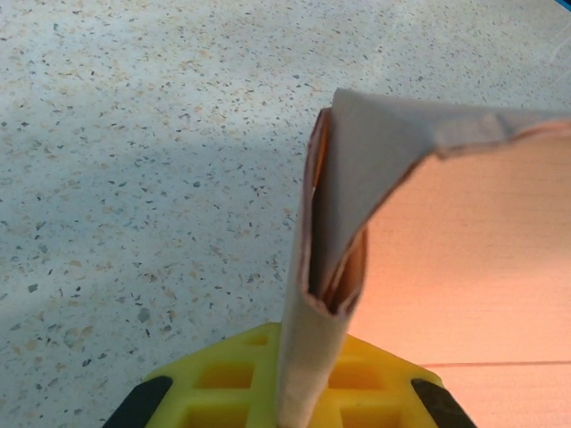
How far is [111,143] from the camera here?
16.1cm

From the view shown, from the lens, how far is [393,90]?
0.25m

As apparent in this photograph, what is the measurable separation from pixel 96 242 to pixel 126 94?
8.6 centimetres

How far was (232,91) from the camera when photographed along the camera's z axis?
0.20 m

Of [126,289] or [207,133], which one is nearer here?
[126,289]

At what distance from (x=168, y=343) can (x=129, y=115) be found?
4.44 inches

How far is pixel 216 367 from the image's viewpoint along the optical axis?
7.0cm

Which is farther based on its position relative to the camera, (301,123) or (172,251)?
(301,123)

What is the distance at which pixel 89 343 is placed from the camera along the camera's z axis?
4.62 inches

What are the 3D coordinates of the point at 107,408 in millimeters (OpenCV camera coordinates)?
(-57, 62, 110)

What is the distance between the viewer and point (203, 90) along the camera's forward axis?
196 mm

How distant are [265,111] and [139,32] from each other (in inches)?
3.59

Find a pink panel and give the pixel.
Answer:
[473, 259]

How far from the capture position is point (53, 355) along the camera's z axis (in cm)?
11.3

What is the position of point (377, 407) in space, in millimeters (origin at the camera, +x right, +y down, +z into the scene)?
(15, 32, 56)

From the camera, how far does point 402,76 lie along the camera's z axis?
0.27 metres

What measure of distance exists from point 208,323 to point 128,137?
96 millimetres

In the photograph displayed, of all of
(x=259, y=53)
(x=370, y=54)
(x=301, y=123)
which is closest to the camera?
(x=301, y=123)
